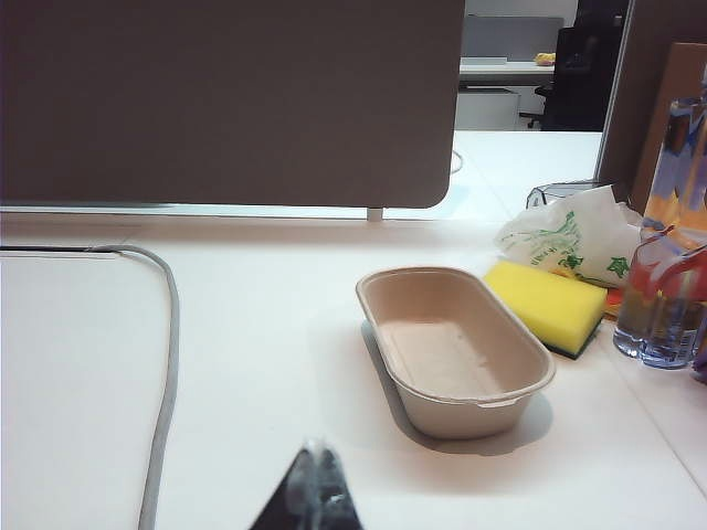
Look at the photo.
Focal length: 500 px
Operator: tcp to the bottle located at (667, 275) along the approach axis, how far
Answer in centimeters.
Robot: Roughly 25.6 centimeters ahead of the tips.
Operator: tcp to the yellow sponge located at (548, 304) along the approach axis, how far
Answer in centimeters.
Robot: Roughly 28.1 centimeters ahead of the tips.
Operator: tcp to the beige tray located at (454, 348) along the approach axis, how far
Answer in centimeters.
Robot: Roughly 25.6 centimeters ahead of the tips.
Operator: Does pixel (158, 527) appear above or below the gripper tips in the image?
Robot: Pixel (158, 527) appears below the gripper tips in the image.
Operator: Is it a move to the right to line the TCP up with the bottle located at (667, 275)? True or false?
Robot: True
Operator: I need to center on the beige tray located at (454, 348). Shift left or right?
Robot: Looks like right.
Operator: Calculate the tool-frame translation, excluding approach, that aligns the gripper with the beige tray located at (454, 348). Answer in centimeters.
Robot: In the end effector's frame, pointing the fingers straight at the beige tray located at (454, 348) calls for a shift of 8.2 centimeters to the right and 19.5 centimeters down.
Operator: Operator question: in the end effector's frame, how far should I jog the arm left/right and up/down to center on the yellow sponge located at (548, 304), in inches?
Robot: Go 6.3 inches to the right and 6.5 inches down.
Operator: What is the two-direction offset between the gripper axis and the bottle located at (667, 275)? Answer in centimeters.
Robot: The alignment correction needed for the bottle located at (667, 275) in the gripper's frame is 23.1 centimeters to the right and 12.1 centimeters down.
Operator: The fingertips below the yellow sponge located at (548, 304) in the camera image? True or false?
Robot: True.
